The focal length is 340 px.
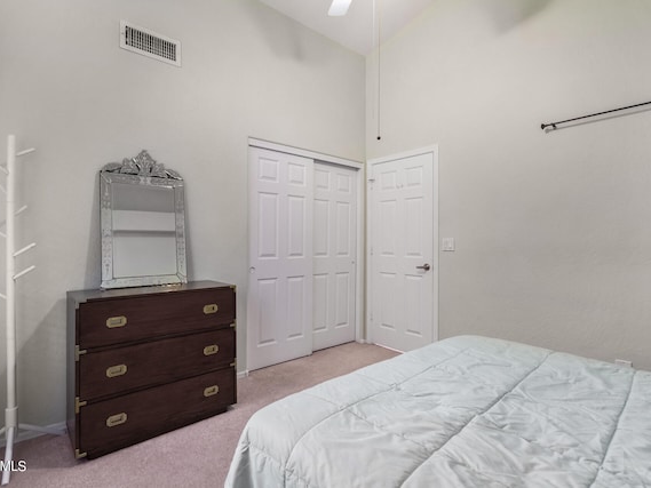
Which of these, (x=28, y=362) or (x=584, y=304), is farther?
(x=584, y=304)

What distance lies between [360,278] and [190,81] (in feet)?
8.48

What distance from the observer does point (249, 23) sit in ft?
9.67

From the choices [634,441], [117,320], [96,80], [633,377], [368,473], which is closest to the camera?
[368,473]

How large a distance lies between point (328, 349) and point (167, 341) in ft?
6.54

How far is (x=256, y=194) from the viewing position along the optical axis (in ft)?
10.0

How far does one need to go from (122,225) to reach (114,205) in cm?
15

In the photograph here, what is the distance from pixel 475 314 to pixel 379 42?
302 cm

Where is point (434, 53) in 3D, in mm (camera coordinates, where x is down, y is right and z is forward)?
(-1854, 1048, 3332)

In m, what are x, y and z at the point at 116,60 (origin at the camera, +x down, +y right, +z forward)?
(-1.26, -1.43, 2.25)

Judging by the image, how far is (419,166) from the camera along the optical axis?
3.44 meters

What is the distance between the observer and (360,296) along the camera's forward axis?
3.94 m

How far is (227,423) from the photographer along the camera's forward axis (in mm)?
2167

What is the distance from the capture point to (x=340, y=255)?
378cm

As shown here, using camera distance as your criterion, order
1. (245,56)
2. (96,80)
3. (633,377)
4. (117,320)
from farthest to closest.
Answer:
(245,56), (96,80), (117,320), (633,377)

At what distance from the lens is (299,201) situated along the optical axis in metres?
3.37

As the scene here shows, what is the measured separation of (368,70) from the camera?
395cm

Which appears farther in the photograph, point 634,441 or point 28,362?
point 28,362

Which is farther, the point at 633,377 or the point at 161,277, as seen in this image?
the point at 161,277

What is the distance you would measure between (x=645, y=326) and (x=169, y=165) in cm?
344

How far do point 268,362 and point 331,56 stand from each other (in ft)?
10.5

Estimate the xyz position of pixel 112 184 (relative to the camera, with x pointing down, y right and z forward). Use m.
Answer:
(-0.40, -1.44, 2.23)

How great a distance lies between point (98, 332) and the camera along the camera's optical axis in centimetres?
177
